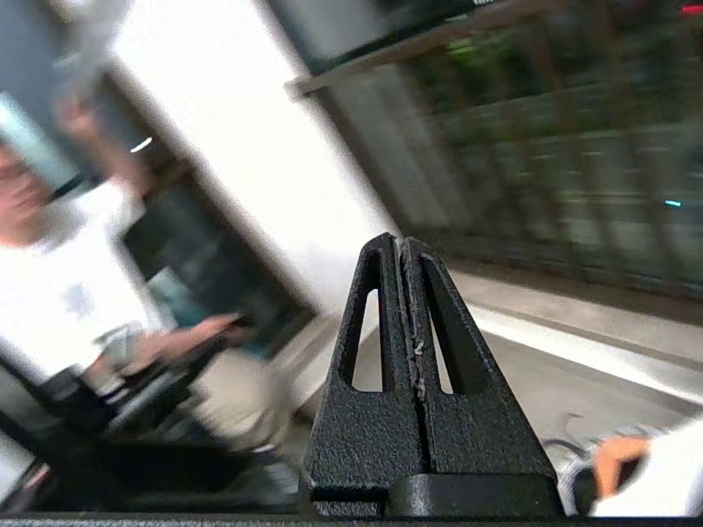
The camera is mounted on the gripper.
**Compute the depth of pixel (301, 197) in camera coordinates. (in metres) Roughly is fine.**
About 1.8 meters.

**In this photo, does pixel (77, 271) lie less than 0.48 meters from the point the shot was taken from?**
No.

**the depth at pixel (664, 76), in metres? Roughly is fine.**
About 0.8 meters.

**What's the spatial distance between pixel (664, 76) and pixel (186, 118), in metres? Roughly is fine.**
About 1.3 meters.

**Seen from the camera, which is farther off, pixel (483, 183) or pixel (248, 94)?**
Pixel (248, 94).

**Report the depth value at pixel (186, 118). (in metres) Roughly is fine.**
About 1.6 meters.

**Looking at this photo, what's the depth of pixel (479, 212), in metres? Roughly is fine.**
About 1.4 meters.

